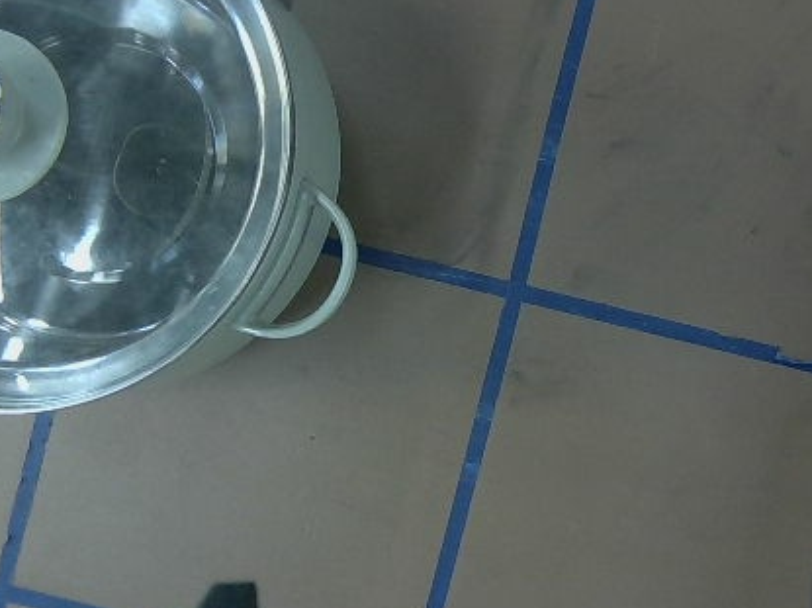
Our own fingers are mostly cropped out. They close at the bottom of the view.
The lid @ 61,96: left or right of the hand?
Left.

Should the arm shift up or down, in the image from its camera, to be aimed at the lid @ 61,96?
Up.

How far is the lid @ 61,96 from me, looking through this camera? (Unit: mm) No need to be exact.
361 mm.

